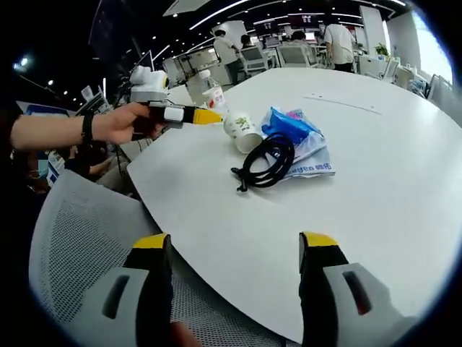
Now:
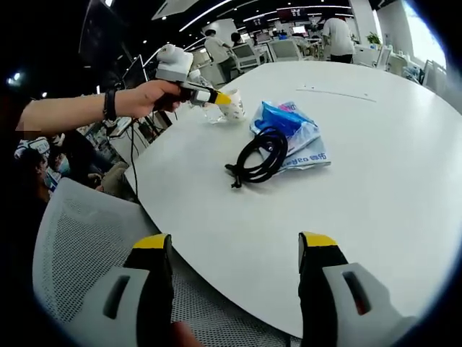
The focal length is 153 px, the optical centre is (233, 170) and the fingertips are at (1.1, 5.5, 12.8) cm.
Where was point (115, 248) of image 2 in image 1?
[114, 244]
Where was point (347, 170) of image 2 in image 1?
[351, 181]
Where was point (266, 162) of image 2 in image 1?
[272, 167]
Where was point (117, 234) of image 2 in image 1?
[117, 230]
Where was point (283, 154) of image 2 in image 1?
[290, 160]
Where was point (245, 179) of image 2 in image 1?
[250, 183]
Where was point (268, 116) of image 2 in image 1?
[276, 122]
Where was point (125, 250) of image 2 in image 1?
[124, 246]
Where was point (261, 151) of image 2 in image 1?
[267, 157]
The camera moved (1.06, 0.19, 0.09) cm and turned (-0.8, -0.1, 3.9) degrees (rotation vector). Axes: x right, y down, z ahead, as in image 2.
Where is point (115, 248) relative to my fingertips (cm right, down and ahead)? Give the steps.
Same point in image 1: (114, 244)
Lens distortion: too large to triangulate
Depth by eye: about 15.0 cm
Right of the camera: about -17.2 cm
Down from the camera: about 11.3 cm
Offset = (right, down, depth) - fingertips = (-17.2, 11.3, 15.0) - (1.1, 5.5, 12.8) = (-18.3, 5.8, 2.2) cm
If I closed now, would that point be between the fingertips? no
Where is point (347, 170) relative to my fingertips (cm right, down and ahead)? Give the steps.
Same point in image 1: (351, 181)
Lens distortion: too large to triangulate
Depth by eye: about 19.4 cm
Right of the camera: about 18.1 cm
Down from the camera: about 0.0 cm
Offset = (right, down, depth) - fingertips = (18.1, 0.0, 19.4) - (1.1, 5.5, 12.8) = (17.0, -5.5, 6.6) cm
If I closed now, would that point be between the fingertips? no
